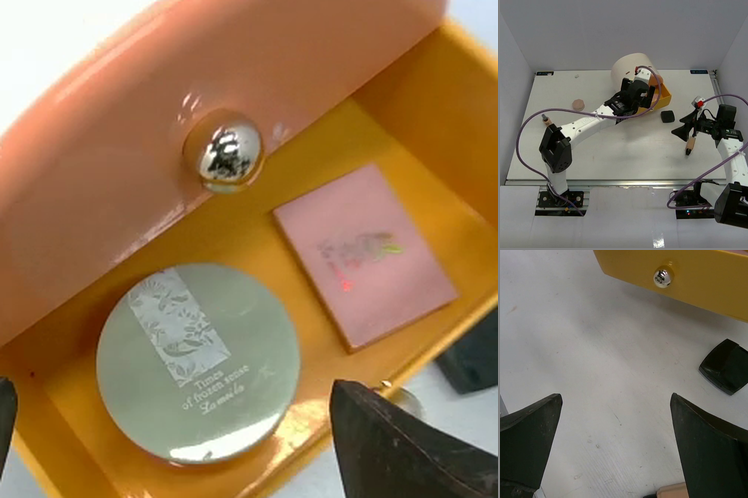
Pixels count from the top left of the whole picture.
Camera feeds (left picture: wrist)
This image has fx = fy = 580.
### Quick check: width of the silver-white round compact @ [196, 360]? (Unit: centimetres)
7.4 cm

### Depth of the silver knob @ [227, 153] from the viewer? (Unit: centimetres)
16.0 cm

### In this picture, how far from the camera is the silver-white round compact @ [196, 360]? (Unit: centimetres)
21.4 cm

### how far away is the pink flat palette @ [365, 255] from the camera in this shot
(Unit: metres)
0.256 m

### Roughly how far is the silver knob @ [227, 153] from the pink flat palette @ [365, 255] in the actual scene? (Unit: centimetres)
11.8 cm

